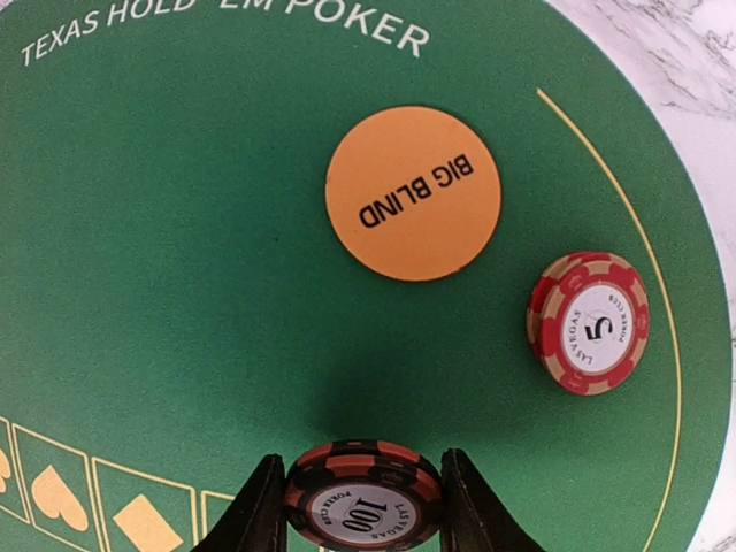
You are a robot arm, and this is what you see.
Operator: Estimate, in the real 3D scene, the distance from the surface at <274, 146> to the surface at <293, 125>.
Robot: 8 millimeters
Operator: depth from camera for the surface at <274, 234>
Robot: 109 millimeters
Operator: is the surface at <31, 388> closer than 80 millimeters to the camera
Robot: No
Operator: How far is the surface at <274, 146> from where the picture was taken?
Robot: 109 millimeters
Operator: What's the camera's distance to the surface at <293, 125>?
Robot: 109 millimeters
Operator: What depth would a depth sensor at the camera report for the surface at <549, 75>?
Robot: 108 millimeters
